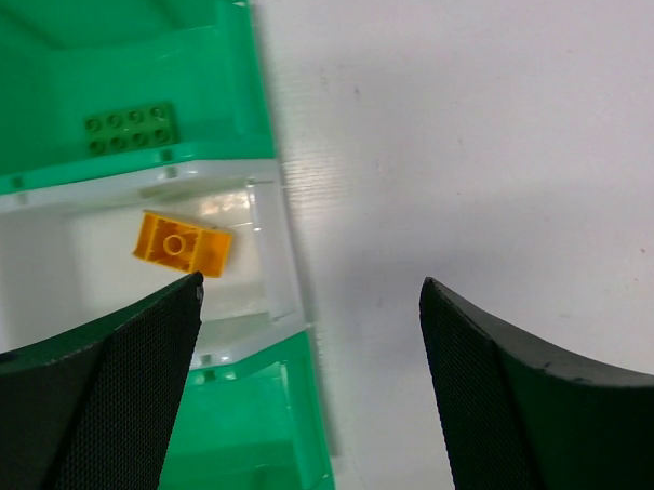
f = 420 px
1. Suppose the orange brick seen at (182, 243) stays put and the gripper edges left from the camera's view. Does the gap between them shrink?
Yes.
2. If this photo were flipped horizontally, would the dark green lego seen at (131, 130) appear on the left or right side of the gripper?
Right.
